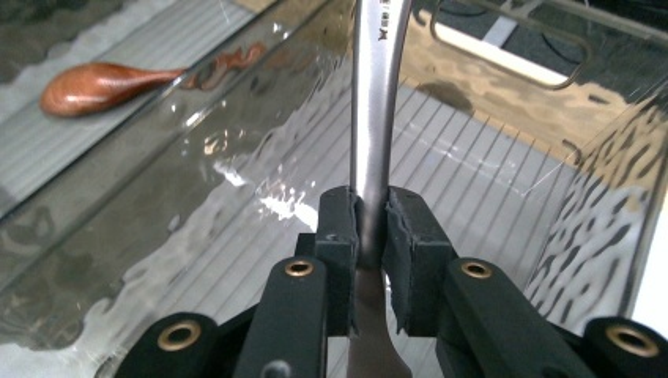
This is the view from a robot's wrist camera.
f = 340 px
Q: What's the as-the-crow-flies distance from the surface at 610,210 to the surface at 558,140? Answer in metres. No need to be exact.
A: Roughly 0.08 metres.
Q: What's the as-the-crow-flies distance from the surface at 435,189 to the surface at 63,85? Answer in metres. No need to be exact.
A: Roughly 0.24 metres.
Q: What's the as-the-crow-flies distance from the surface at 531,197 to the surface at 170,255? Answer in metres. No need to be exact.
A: Roughly 0.20 metres.
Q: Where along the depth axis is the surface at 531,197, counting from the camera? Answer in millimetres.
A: Roughly 194 millimetres.
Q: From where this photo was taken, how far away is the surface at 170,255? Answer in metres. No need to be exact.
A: Maybe 0.16 metres.
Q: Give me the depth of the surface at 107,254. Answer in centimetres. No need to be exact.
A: 13 centimetres from the camera.
